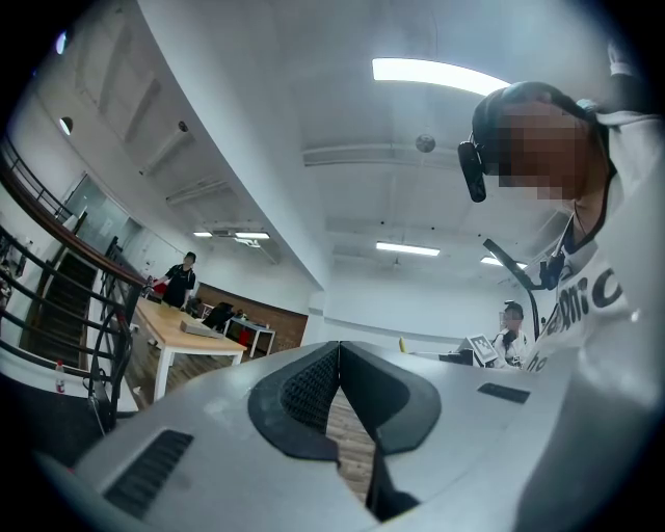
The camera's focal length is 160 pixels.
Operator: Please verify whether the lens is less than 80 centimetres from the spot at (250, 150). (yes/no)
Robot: no
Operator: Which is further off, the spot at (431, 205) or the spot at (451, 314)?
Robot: the spot at (451, 314)
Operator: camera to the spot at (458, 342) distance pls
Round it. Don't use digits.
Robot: two hundred eighty-three centimetres
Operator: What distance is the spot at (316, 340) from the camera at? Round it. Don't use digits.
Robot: three hundred thirty-seven centimetres
